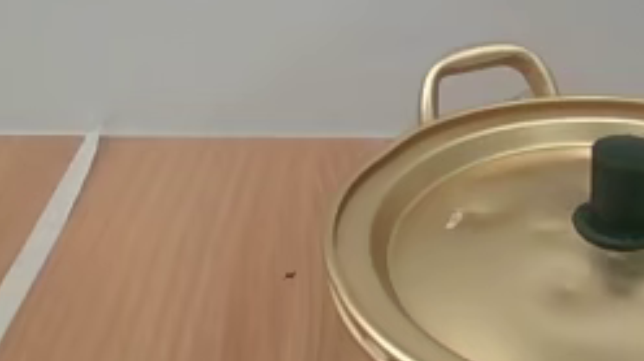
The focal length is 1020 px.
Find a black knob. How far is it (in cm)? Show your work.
Pixel: (624, 196)
Opposite edges: (621, 250), (625, 136)
Span in the image = sqrt((625 - 621)^2 + (250 - 136)^2) = 114 px
Physical span ≈ 3.2 cm
Distance = focal length * physical span / span in the image = 1020 * 3.2 / 114 = 28.6 cm
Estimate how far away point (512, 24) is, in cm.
47.4
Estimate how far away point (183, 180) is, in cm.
46.2
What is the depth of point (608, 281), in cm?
26.7
